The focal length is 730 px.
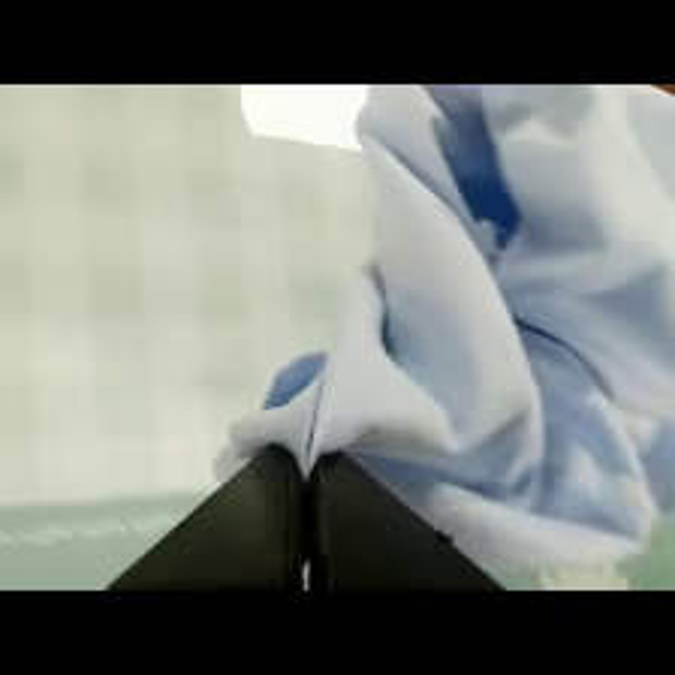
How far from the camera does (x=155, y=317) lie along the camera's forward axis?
0.523 meters

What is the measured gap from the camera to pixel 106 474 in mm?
485

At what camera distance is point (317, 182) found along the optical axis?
60.8 cm

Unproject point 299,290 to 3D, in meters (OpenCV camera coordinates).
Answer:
(-0.012, -0.047, 0.578)

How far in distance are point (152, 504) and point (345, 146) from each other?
0.342m

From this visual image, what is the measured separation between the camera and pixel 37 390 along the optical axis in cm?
47.9

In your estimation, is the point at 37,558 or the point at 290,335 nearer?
the point at 37,558

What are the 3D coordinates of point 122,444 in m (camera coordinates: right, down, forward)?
(-0.131, 0.065, 0.493)

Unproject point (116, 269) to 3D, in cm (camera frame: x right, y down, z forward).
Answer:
(-14.3, -5.7, 52.0)

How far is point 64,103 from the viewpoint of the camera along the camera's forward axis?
534 mm

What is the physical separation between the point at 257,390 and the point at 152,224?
5.76 inches

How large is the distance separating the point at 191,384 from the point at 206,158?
18.2 cm

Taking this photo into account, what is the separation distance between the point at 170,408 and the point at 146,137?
0.209m

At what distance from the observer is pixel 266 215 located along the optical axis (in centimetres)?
58.1

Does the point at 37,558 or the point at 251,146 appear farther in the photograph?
the point at 251,146

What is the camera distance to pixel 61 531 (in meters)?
0.465

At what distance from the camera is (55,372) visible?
487mm

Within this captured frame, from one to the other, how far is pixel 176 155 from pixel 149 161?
0.074ft

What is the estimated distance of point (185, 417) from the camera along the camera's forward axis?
51.5 cm
